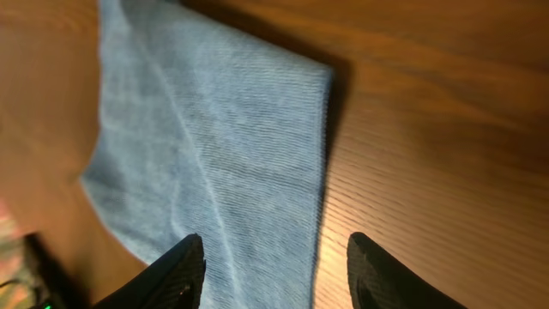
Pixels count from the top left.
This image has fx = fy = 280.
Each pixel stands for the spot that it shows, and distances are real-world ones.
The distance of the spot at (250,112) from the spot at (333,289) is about 12 centimeters.
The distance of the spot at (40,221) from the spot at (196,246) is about 59 centimeters.
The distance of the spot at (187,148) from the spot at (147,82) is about 9 centimeters.
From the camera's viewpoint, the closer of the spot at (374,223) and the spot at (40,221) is the spot at (374,223).
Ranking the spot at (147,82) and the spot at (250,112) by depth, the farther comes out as the spot at (147,82).
